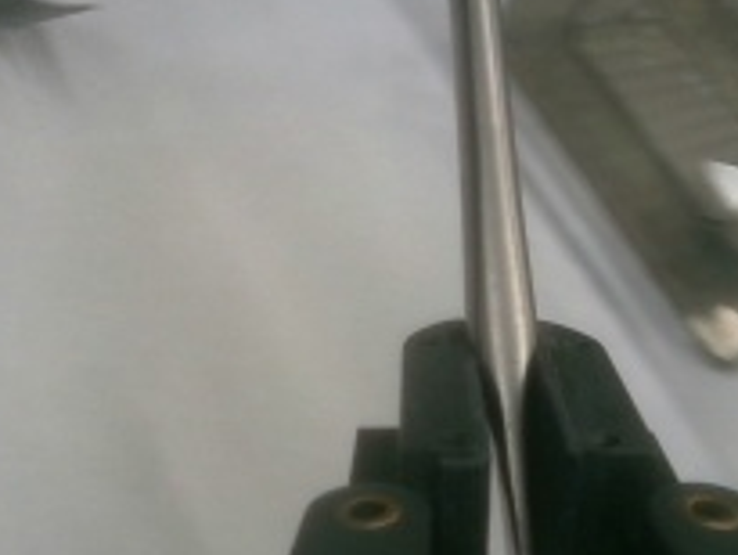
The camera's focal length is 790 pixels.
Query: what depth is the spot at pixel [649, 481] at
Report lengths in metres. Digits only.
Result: 0.072
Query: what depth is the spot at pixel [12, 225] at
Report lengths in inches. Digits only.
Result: 7.6
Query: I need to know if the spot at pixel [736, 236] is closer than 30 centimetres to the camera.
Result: yes
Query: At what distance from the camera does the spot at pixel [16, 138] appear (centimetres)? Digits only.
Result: 20.7
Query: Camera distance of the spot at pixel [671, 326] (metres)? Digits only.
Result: 0.246
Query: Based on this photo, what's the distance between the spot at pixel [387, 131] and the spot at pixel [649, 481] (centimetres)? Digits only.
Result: 19.3
